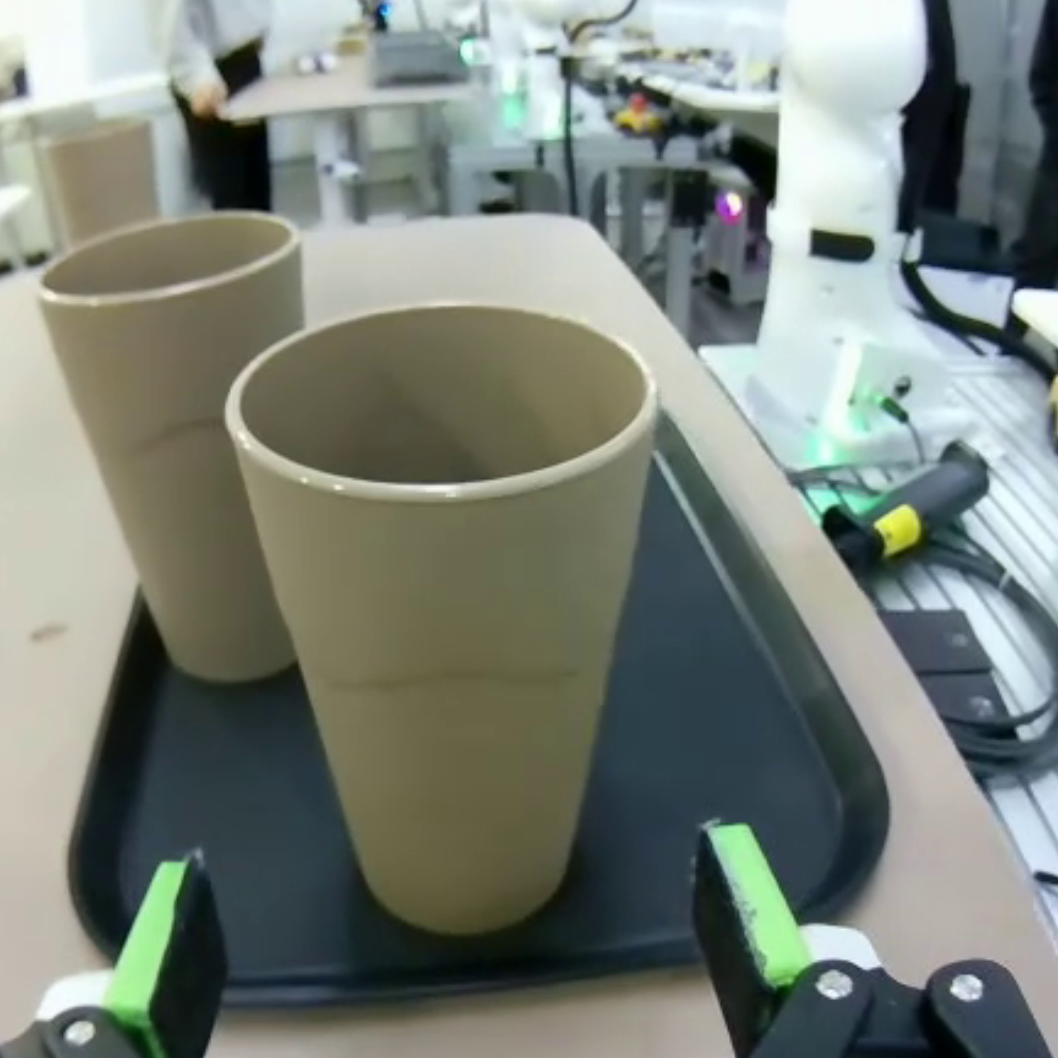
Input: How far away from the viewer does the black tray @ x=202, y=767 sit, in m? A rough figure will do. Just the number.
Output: 0.30
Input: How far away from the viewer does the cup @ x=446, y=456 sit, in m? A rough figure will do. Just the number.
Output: 0.23
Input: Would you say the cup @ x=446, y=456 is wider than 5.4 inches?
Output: No.
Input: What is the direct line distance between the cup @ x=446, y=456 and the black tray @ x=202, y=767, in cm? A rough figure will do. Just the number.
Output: 15
